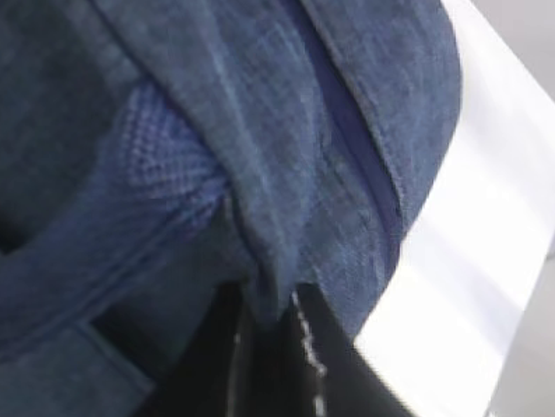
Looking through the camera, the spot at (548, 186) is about 59.9 centimetres away.
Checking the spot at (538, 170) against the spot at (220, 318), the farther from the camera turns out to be the spot at (538, 170).
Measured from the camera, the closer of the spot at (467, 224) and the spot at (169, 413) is the spot at (169, 413).
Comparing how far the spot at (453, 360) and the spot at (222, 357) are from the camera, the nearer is the spot at (222, 357).
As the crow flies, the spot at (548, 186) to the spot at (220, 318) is 54.6 centimetres.
